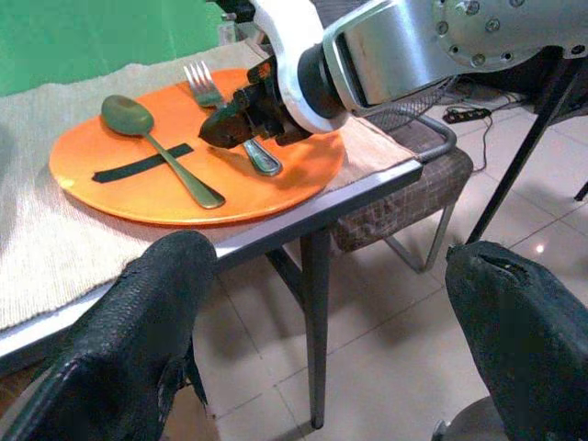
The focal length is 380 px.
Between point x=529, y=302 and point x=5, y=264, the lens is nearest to point x=529, y=302.
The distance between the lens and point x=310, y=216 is 26.0 cm.
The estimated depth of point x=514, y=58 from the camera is 16.8 cm.
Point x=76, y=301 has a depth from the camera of 21.4 cm.
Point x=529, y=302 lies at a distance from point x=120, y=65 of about 48.4 cm.
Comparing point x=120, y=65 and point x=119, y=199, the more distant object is point x=120, y=65.
